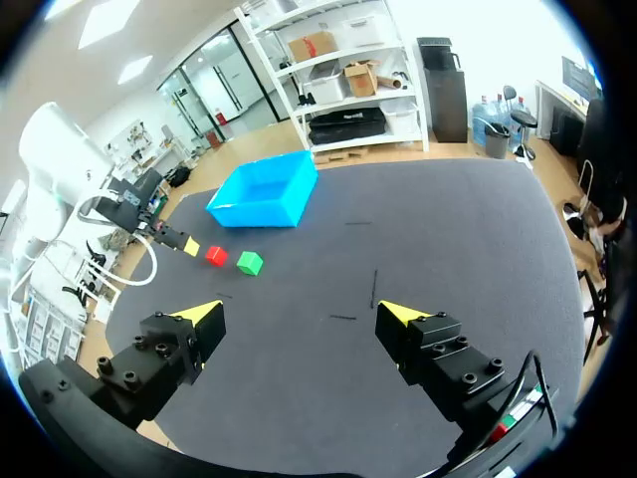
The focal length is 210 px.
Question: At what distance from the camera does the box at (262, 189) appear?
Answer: 55 cm

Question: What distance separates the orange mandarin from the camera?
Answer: no orange mandarin visible

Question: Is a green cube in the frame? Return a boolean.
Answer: true

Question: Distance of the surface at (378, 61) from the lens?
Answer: 131 cm

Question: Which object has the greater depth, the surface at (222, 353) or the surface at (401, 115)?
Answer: the surface at (401, 115)

